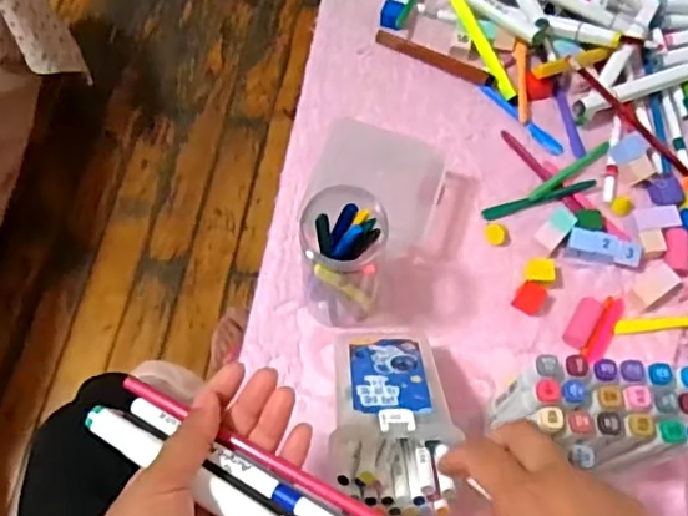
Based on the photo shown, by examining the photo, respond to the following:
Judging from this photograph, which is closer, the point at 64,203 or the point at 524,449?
the point at 524,449

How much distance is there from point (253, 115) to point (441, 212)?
0.766 meters

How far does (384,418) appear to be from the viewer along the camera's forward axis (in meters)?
0.454

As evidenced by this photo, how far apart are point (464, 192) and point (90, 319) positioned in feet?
2.454

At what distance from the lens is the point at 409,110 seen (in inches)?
27.76

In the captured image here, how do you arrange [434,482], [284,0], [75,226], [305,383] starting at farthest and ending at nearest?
[284,0]
[75,226]
[305,383]
[434,482]

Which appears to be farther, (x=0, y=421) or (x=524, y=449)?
(x=0, y=421)

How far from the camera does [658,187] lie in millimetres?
652

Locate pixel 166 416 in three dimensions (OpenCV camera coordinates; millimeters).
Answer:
(-98, 88, 386)

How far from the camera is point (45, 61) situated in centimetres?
103.4

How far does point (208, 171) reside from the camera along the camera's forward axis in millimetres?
1288

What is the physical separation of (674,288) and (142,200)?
92.5 cm

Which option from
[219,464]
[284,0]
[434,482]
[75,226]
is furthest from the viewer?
[284,0]

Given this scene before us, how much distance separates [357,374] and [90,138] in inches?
38.66

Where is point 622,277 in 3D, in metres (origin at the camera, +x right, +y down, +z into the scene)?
(0.251, 0.017, 0.630)

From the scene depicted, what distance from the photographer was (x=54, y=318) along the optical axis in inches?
45.21

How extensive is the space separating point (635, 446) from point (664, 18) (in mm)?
493

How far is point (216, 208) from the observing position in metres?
1.255

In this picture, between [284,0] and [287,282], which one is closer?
[287,282]

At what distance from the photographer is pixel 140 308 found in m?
1.161

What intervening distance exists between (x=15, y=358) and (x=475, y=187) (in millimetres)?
821

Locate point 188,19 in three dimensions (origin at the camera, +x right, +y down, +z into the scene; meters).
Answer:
(-0.319, -0.490, 1.438)

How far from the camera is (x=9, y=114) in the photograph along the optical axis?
1.088 m
